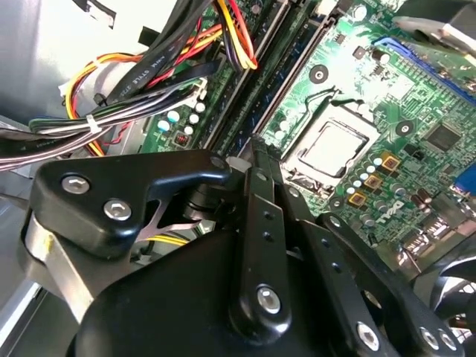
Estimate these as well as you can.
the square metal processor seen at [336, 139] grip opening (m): 0.054
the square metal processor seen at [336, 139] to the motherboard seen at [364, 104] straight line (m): 0.028
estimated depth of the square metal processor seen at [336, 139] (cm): 20.2
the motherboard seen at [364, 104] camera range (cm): 19.2
